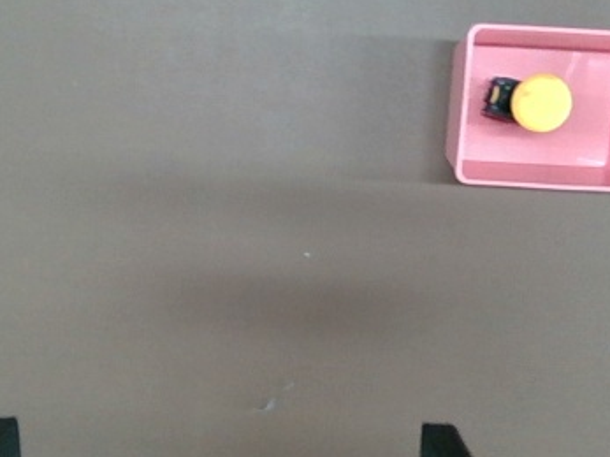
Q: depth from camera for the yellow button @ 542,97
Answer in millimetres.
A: roughly 448 mm
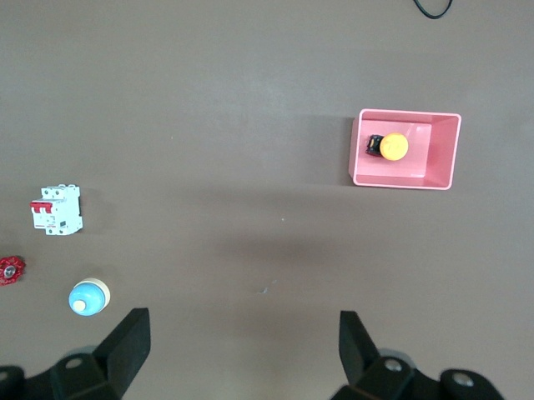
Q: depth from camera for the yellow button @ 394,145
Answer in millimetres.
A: roughly 449 mm
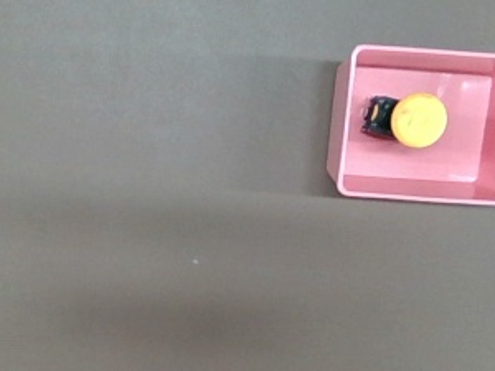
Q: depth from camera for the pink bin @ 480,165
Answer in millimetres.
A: roughly 530 mm
